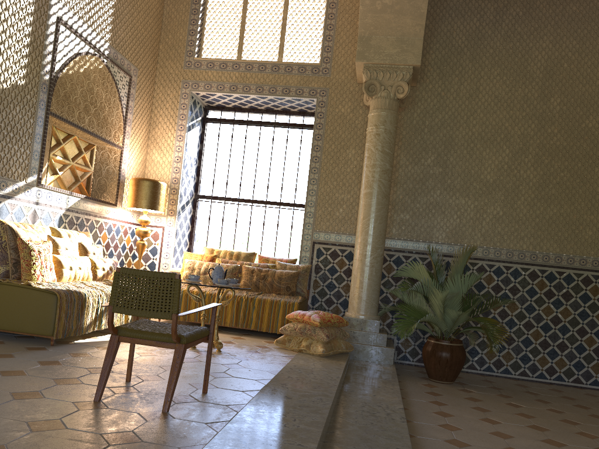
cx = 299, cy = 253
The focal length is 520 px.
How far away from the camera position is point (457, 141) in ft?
34.6

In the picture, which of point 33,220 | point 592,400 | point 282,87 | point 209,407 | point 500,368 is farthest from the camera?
point 282,87

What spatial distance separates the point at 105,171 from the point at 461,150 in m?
7.13

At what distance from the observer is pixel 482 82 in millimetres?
10518

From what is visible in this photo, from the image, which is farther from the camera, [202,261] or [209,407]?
[202,261]

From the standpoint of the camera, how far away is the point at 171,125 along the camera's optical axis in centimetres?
1146

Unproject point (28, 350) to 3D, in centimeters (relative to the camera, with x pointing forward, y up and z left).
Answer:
(636, -119, 332)

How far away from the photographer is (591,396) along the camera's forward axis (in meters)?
9.34

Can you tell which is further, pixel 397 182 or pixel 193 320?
pixel 397 182

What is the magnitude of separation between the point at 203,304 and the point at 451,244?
535 centimetres

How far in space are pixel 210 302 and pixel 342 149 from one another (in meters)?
4.20

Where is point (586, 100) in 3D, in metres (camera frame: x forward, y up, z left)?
(10.21, 3.02, -5.66)

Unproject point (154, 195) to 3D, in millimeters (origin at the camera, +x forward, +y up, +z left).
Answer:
(10350, 1157, 2905)

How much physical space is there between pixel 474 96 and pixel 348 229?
371 cm

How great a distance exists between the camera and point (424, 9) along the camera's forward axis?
9.32 metres

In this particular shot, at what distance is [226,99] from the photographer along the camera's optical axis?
11.7m

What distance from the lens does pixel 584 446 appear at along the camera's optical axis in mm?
6093

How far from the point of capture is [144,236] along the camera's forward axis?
10535 mm

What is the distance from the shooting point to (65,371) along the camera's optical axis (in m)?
5.52

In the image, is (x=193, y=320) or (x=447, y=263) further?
(x=447, y=263)

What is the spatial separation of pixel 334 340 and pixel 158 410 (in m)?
4.50

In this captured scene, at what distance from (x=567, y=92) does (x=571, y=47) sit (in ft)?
3.02

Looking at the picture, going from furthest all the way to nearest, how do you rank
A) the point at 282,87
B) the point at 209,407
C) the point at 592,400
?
the point at 282,87 > the point at 592,400 > the point at 209,407
